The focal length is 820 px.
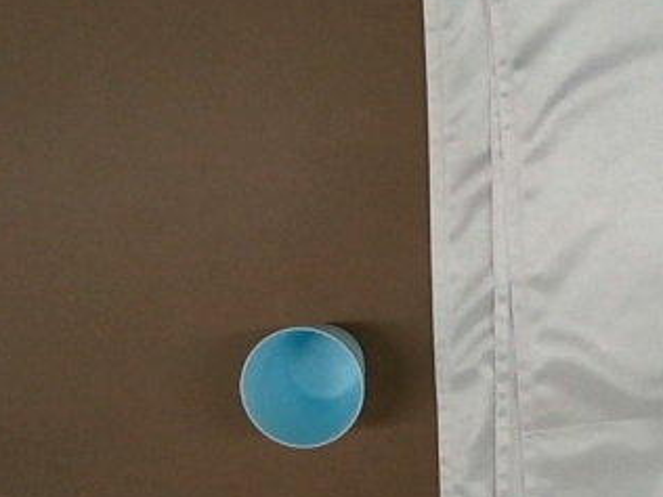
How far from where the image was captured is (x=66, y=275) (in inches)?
24.39

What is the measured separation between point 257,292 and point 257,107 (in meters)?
0.130

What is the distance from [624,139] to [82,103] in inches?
14.98

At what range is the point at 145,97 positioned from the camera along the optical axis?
604 mm

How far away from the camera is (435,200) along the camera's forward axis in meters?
0.572

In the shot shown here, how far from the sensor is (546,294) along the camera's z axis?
0.560 meters

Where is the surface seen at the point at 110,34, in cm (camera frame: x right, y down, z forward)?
(-15.1, -14.8, 60.5)

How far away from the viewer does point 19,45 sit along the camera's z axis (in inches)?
24.25

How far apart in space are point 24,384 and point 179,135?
21.4cm

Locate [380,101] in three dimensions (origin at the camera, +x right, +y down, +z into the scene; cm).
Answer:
(3.6, -10.2, 57.6)

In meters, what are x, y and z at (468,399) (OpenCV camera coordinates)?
(0.099, 0.109, 0.574)

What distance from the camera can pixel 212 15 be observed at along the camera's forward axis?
59.3cm

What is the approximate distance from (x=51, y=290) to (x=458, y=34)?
1.122 feet

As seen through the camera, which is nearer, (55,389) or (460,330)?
(460,330)

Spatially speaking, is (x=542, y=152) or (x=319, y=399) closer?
(x=542, y=152)

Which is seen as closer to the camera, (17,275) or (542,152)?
(542,152)

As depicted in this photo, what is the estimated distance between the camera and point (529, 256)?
0.561 m

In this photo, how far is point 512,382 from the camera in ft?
1.860

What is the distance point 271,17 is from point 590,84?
226mm

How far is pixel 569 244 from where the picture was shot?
0.556 m

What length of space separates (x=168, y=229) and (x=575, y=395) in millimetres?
314
